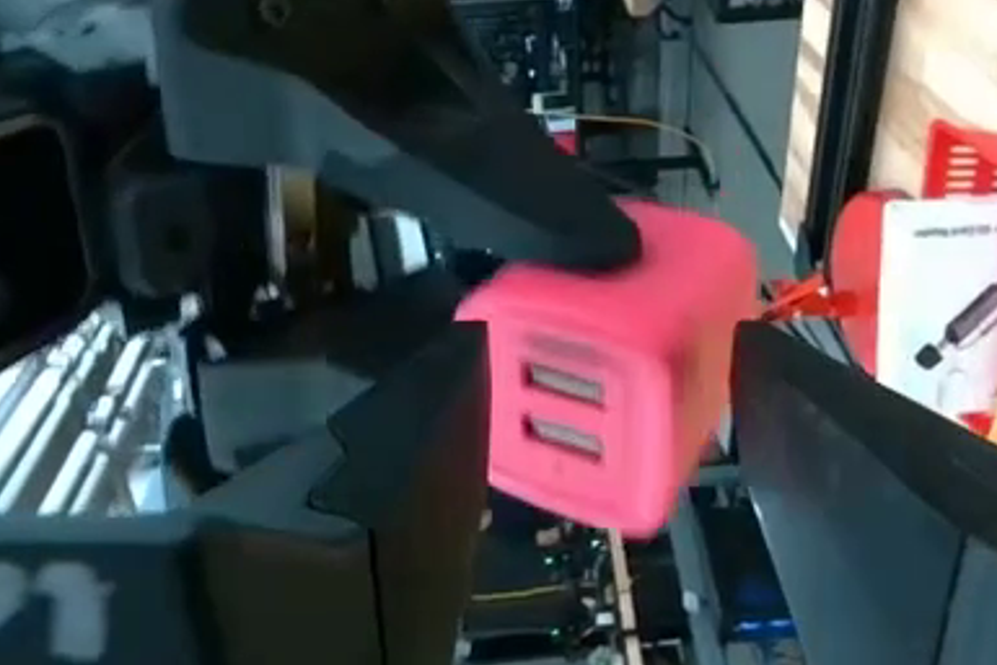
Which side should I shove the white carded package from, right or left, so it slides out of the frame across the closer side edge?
Left

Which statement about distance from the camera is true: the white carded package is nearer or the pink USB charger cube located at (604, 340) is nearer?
The pink USB charger cube is nearer

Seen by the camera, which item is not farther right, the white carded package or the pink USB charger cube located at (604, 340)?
The pink USB charger cube

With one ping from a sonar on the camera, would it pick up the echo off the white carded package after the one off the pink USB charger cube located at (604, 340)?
Yes

